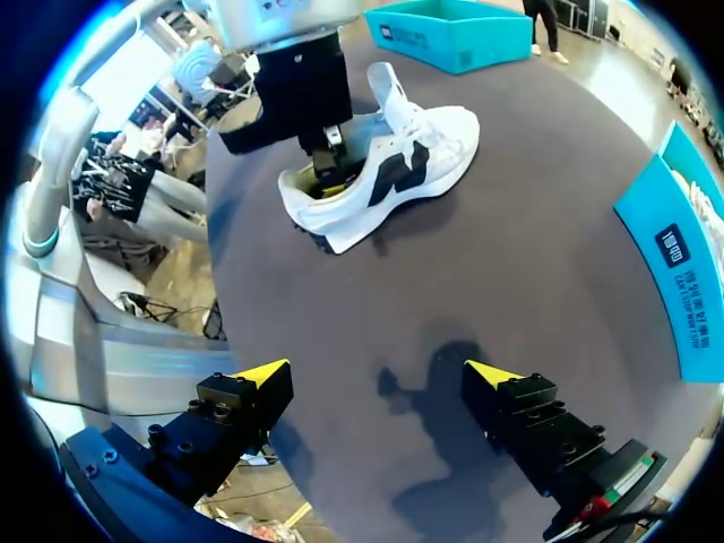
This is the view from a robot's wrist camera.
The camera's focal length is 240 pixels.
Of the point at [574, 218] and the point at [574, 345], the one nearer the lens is the point at [574, 345].
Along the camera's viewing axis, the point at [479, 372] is 10.0 cm out.
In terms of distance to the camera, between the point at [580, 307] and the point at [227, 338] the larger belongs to the point at [227, 338].
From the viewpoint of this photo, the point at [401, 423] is 24.2 cm away.
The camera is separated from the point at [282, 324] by 31.6 cm.
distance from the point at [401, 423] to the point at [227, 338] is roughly 30.8 cm
